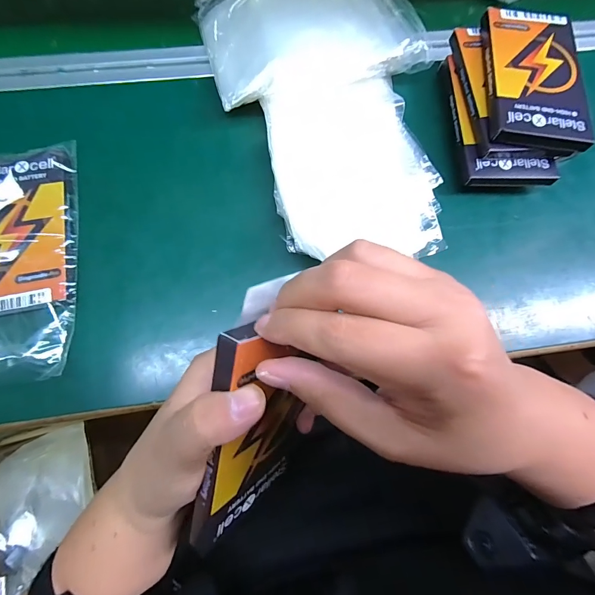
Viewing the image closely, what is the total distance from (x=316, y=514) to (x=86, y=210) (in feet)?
0.96

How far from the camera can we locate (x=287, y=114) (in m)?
0.30

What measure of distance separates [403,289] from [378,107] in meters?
0.26

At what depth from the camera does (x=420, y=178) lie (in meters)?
0.31

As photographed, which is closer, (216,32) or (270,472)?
(270,472)

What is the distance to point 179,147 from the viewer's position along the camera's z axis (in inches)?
12.55

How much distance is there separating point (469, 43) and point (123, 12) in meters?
0.64

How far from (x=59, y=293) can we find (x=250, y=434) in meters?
0.19

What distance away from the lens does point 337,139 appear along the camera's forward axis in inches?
12.42

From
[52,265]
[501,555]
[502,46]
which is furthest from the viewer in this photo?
[502,46]

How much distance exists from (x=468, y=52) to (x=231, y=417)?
362 mm

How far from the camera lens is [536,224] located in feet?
1.03

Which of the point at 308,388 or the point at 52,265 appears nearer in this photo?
the point at 308,388

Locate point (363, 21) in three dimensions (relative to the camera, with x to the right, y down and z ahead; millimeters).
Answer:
(60, -253, 306)

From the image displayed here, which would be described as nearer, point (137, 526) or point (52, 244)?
point (137, 526)

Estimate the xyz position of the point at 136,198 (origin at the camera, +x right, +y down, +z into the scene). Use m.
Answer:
(-0.142, -0.087, 0.298)

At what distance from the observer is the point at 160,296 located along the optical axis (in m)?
0.29

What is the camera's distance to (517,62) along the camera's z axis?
0.29 meters

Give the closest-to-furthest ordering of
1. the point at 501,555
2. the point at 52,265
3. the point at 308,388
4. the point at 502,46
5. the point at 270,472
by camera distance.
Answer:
1. the point at 308,388
2. the point at 501,555
3. the point at 270,472
4. the point at 52,265
5. the point at 502,46

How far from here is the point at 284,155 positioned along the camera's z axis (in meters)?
0.30

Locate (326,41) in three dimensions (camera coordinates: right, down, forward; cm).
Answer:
(2.5, -23.0, 30.0)

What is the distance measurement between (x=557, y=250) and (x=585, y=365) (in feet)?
3.25

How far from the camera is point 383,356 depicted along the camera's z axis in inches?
4.73
